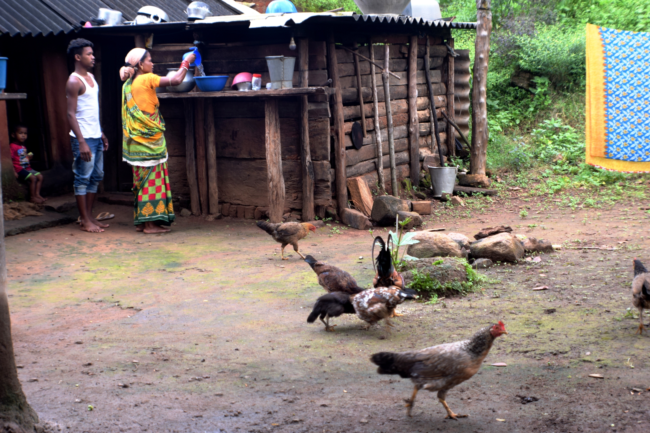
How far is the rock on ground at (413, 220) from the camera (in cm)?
824.2
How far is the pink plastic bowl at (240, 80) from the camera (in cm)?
781.6
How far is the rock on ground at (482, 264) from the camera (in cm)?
604.3
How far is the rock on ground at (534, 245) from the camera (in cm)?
644.1
